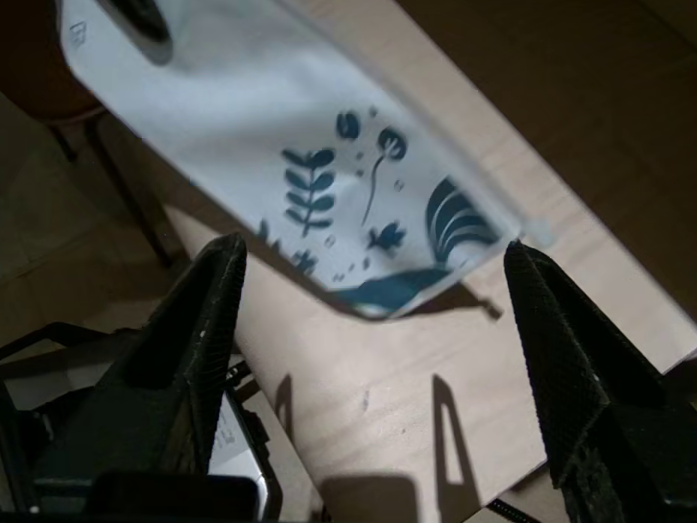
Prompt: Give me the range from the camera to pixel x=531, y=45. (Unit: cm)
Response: 33.6 cm

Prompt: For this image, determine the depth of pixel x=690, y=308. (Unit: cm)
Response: 26.3 cm

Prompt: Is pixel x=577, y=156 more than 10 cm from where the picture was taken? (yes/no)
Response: Yes

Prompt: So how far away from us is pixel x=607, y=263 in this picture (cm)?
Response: 27.3 cm

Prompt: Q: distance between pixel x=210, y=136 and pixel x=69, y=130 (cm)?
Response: 129.6 cm

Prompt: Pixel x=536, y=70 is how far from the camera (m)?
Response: 0.327 m

